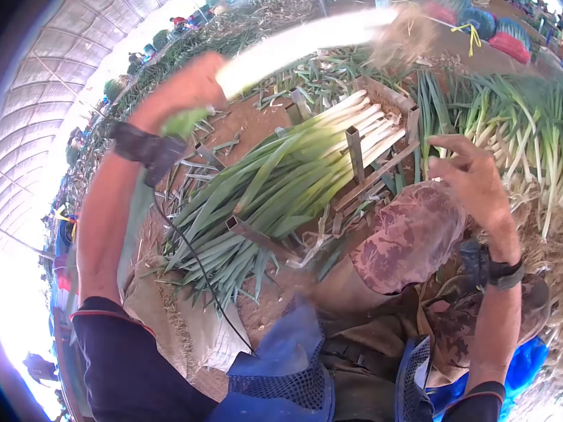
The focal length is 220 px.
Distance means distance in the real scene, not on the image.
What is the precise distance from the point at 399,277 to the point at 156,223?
1550 mm

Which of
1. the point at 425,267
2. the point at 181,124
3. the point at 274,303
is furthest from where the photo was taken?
the point at 274,303

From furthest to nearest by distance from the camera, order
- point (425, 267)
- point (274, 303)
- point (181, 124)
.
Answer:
point (274, 303) > point (425, 267) > point (181, 124)

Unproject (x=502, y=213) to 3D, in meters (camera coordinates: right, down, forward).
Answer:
(0.232, 0.001, 0.139)

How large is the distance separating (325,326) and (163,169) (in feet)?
1.27

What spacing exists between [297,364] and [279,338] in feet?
0.49

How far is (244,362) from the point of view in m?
0.32

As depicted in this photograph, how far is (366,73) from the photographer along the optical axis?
1032 mm

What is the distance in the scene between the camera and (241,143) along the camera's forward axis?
127.1 centimetres

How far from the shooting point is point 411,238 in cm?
31.4

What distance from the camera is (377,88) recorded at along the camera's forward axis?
0.66 meters

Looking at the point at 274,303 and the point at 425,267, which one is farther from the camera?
the point at 274,303

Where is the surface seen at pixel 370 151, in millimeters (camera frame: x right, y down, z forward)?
(314, -215, 705)

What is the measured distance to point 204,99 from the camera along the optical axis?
0.22 m

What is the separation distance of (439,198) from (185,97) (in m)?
0.39

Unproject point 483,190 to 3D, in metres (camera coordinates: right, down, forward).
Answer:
(0.213, -0.024, 0.155)

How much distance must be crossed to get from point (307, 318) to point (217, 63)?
458mm

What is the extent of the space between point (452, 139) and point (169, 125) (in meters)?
0.38

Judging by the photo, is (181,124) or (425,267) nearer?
(181,124)

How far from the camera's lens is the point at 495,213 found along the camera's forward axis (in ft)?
0.47

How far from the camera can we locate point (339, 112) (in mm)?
726

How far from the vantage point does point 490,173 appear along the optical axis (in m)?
0.15
